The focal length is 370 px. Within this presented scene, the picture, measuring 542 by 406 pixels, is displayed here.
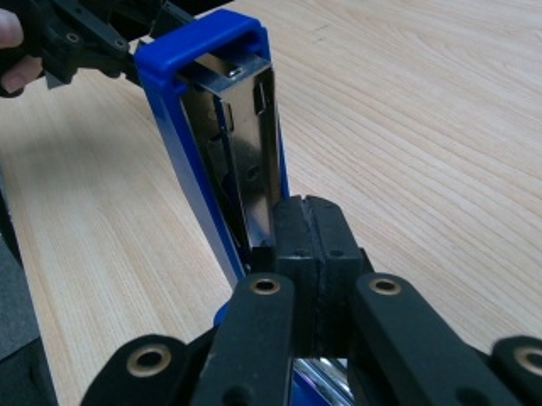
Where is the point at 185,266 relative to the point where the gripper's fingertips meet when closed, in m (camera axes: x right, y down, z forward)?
(-0.055, 0.028, 0.087)

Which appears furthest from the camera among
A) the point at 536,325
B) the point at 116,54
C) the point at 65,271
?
the point at 65,271

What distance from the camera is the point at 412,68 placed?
299 millimetres

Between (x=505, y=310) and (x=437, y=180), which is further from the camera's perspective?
(x=437, y=180)

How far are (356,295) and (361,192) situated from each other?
0.507ft

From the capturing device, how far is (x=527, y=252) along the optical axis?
0.18 metres

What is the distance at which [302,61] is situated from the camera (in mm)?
332

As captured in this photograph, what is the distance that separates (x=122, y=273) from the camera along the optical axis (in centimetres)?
20.2

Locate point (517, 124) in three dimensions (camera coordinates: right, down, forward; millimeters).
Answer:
(161, -51, 238)

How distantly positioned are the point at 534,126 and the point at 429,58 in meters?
0.11

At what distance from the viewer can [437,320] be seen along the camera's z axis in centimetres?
6.0

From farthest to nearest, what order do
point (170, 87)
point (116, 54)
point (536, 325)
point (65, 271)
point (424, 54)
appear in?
point (424, 54) > point (65, 271) > point (116, 54) > point (536, 325) > point (170, 87)

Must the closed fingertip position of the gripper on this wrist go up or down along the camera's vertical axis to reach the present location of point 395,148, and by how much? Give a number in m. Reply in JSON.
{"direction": "up", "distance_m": 0.042}

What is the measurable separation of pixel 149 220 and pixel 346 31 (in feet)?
0.88

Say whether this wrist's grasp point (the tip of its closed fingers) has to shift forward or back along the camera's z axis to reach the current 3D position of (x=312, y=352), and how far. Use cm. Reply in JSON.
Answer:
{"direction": "back", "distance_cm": 3.2}

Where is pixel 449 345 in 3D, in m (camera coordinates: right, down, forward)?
(0.027, 0.021, 0.054)

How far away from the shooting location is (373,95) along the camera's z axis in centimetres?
28.2

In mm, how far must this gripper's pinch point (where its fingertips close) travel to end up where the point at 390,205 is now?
112

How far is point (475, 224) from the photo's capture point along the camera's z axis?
0.19 m

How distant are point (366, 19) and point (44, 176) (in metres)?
0.33

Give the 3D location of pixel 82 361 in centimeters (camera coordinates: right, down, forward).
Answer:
(-8.8, 7.4, 17.2)

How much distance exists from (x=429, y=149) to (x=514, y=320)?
0.376 feet

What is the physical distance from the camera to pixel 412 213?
202 mm

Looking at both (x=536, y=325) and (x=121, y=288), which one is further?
(x=121, y=288)

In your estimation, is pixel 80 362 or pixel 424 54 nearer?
pixel 80 362

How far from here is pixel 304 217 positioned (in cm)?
9.4

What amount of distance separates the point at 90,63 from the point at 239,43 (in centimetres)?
13.1
